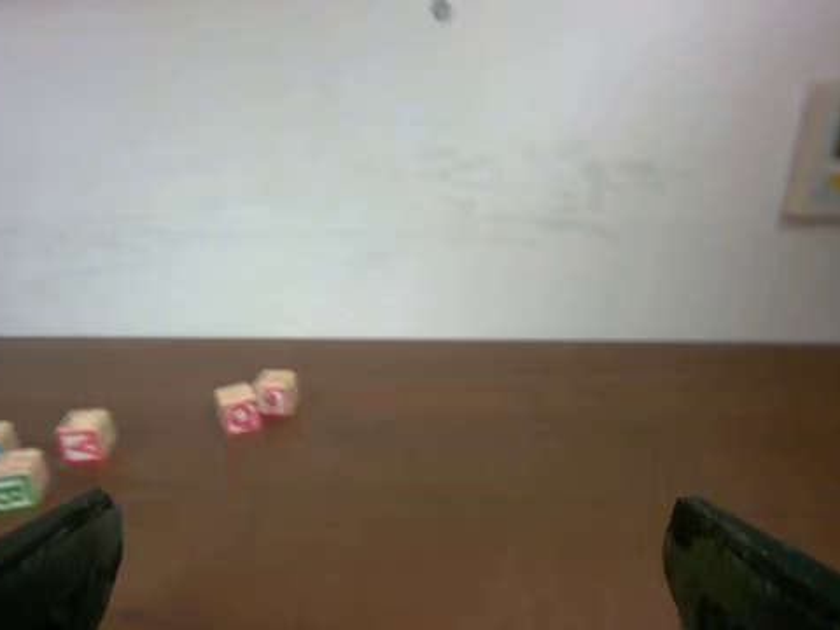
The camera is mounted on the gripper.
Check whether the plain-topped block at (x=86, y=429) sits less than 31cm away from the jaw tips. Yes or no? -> No
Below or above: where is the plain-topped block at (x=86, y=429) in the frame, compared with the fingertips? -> Above
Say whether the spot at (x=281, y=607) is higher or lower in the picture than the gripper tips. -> Lower
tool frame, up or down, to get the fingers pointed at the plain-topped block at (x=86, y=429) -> Down
